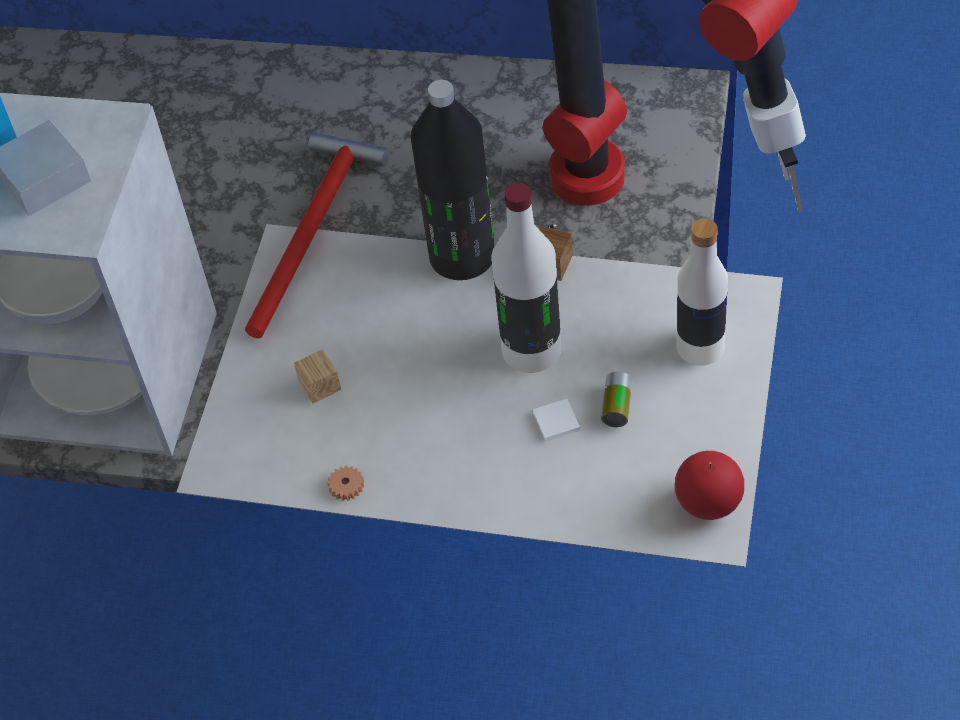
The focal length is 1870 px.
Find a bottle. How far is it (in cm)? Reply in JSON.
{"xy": [453, 186], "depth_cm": 229.7}
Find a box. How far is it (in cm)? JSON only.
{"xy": [41, 167], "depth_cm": 203.8}
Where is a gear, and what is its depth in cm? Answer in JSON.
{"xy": [342, 478], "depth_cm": 226.7}
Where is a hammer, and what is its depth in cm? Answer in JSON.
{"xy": [312, 219], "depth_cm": 249.6}
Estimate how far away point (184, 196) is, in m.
2.572
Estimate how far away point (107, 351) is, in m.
2.172
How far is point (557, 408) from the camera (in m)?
2.306
